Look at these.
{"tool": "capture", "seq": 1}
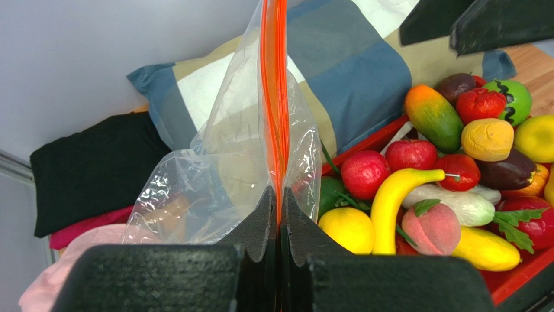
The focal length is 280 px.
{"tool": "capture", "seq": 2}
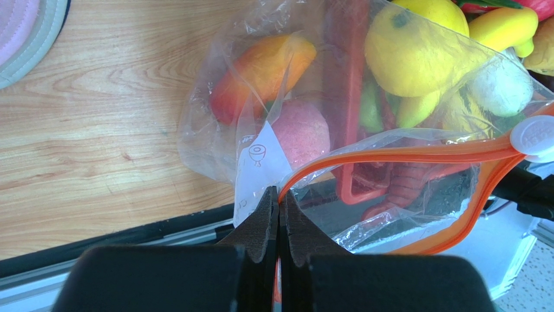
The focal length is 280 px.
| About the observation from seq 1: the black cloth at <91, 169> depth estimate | 559 mm |
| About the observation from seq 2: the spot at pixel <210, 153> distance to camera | 299 mm |
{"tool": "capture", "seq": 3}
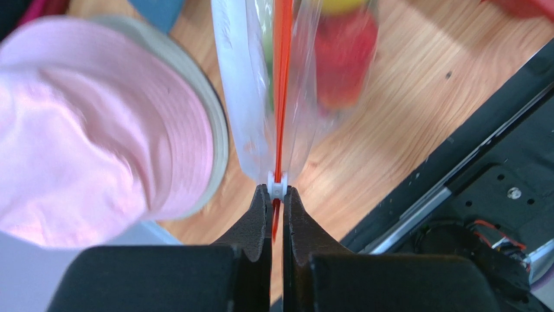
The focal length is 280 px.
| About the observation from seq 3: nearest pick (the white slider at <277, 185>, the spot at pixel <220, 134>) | the white slider at <277, 185> |
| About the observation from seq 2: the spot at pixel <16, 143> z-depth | 246 mm |
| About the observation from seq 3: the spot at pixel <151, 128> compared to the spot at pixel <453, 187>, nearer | the spot at pixel <151, 128> |
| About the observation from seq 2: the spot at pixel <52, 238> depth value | 294 mm |
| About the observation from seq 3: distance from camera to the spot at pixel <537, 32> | 254 mm |
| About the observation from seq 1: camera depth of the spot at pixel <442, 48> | 489 mm |
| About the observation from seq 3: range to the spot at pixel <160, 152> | 274 mm |
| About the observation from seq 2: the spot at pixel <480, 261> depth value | 736 mm |
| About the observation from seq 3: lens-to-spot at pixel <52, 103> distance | 199 mm |
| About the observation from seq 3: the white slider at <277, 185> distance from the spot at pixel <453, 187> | 258 mm |
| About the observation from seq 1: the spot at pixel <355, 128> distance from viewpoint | 477 mm |
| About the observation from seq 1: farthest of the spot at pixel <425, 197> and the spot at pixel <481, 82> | the spot at pixel <481, 82> |
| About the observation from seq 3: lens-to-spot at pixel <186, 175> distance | 313 mm |
